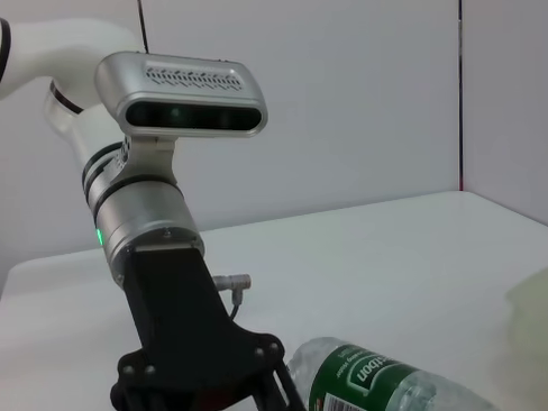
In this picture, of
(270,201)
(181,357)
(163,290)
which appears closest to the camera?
(181,357)

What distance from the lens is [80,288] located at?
0.73 m

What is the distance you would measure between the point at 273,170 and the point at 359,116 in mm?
135

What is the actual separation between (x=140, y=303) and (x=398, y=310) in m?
0.32

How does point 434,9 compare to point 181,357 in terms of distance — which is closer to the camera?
point 181,357

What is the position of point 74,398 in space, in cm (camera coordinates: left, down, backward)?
(14.9, 14.4, -51.7)

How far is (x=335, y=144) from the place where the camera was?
0.90m

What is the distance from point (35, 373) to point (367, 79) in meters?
0.54

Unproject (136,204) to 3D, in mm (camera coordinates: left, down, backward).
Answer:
(83, 0, -413)

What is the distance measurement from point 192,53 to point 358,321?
0.41 m

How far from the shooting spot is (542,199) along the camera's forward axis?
77.9 cm

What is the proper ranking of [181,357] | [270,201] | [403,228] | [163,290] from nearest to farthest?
[181,357]
[163,290]
[403,228]
[270,201]

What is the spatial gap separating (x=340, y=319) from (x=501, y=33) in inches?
16.65

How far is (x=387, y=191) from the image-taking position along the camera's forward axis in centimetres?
93.5

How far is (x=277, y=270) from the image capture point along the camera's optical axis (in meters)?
0.72

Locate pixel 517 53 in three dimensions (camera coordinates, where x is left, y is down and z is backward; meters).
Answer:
(-0.280, -0.175, -0.781)

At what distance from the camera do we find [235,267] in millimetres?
741

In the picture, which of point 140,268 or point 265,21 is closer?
point 140,268

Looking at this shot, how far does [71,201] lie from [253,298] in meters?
0.30

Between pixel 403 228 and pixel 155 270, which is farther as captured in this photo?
pixel 403 228

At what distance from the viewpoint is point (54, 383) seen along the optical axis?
0.54 metres

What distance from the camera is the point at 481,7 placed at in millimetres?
834

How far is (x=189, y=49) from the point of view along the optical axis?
828 mm
